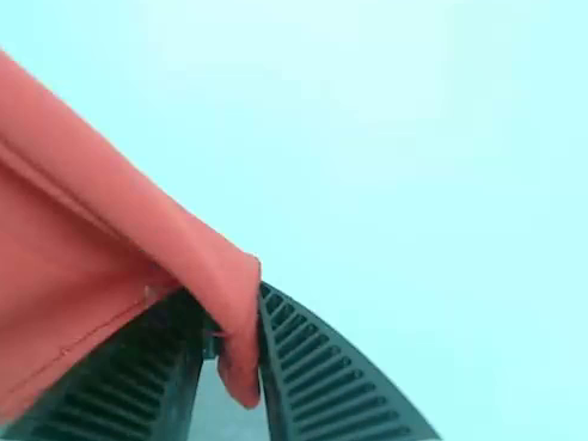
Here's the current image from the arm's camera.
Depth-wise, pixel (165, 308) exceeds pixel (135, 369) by 0.020 m.
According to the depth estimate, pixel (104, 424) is 0.082 m from the camera.
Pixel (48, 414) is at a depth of 0.082 m.
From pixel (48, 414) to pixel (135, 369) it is 0.017 m.
